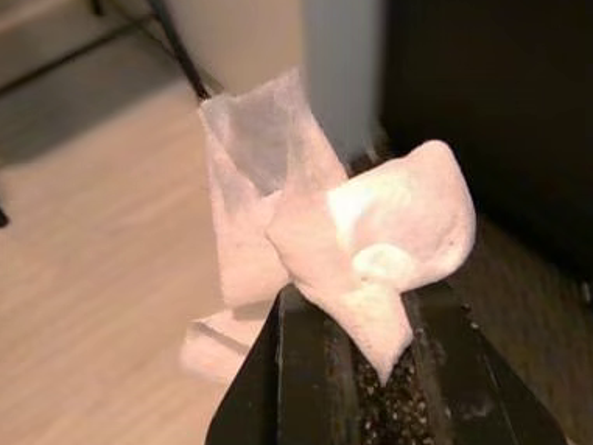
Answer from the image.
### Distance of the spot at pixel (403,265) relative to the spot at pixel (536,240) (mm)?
834 mm.

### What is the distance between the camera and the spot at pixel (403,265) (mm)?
82 mm.

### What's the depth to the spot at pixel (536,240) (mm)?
856 mm.

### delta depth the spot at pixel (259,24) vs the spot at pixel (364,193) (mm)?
793 mm.

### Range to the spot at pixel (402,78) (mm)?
871 mm.

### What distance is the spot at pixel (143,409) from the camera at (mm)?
827 mm.

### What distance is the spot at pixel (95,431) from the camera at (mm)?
817 mm.

